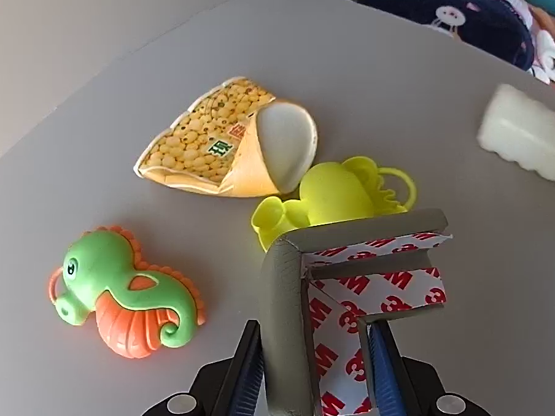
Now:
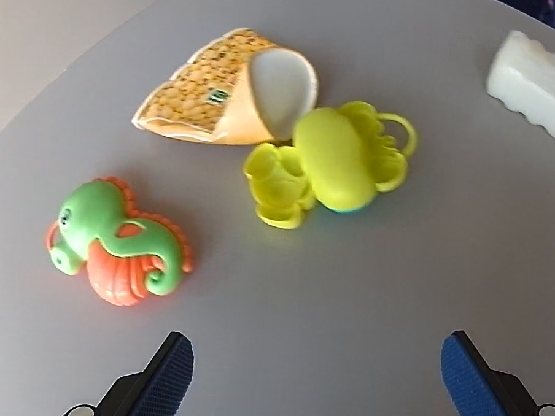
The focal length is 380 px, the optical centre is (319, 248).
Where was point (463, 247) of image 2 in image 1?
[461, 292]
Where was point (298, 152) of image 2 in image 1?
[304, 205]
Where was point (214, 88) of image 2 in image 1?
[215, 138]
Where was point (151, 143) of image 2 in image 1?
[153, 194]
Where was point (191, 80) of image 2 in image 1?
[192, 129]
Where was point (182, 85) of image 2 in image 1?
[182, 134]
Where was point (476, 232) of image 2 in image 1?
[473, 277]
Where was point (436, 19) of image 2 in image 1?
[421, 69]
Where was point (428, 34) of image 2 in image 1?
[415, 84]
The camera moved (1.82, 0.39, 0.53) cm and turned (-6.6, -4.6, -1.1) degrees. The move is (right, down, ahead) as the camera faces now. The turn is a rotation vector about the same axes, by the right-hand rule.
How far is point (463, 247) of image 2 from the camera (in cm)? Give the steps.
In image 1: (461, 292)
Lens distortion: too large to triangulate
Estimated depth ≈ 17.5 cm
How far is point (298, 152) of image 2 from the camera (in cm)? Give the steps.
In image 1: (304, 205)
Lens distortion: small
Without the rotation = (304, 205) rotated by (6.6, 4.6, 1.1) degrees = (336, 160)
Parallax in x = 336 - 298 = 38 px
Pixels from centre = 336 - 319 = 17 px
Depth = (focal length * move right - pixels from centre * move ahead) / parallax = (380 * 1.82 - 17 * 0.53) / 38 = (691.6 - 9.01) / 38 = 682.59 / 38 = 18.0 cm
